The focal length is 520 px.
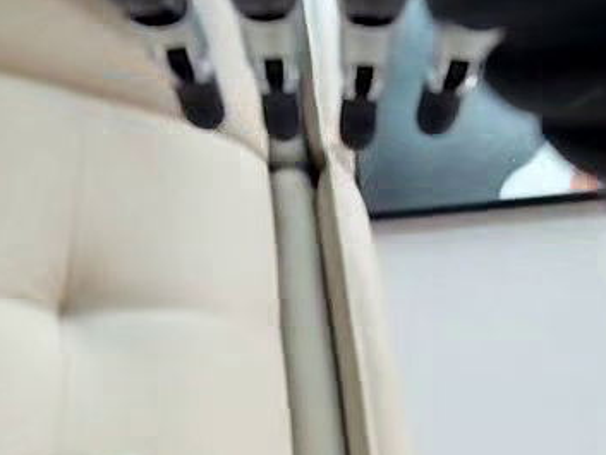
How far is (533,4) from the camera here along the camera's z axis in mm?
72

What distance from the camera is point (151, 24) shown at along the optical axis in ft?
0.48

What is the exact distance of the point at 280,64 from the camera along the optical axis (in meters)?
0.18

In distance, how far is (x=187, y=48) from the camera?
0.16m

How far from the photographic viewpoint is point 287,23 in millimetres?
164

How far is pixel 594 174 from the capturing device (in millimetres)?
91

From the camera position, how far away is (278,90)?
0.20m

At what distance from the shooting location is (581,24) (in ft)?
0.23
